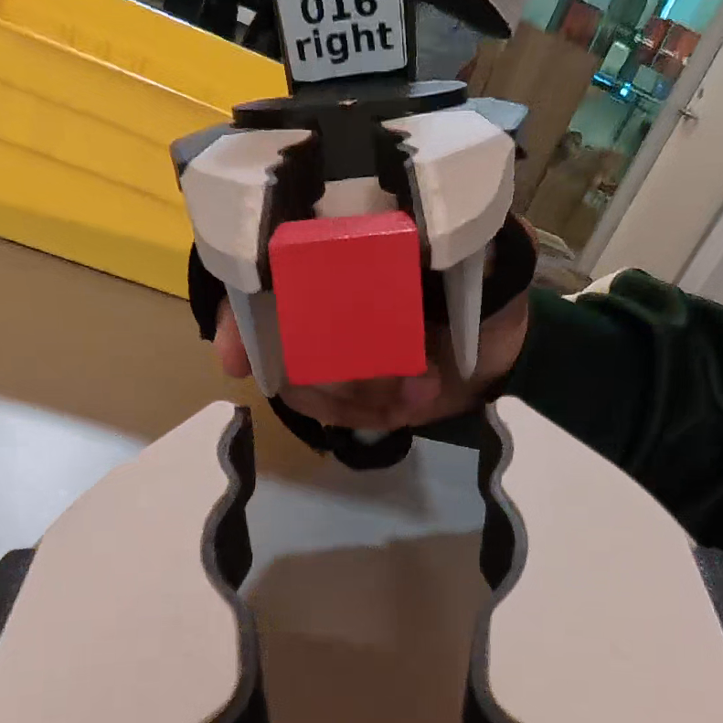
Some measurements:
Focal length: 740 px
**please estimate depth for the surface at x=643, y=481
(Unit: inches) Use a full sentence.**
Seen from the camera, the surface at x=643, y=481 lies at a depth of 13.3 inches.

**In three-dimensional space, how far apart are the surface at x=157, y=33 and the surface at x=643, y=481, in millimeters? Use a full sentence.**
The distance from the surface at x=157, y=33 to the surface at x=643, y=481 is 427 millimeters.

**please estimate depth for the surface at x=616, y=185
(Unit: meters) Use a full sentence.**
The surface at x=616, y=185 is at a depth of 4.427 meters.

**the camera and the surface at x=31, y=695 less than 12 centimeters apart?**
yes

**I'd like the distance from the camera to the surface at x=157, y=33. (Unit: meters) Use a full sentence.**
The surface at x=157, y=33 has a depth from the camera of 0.533 meters.

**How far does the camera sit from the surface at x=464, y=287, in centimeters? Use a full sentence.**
The depth of the surface at x=464, y=287 is 17.2 centimeters.

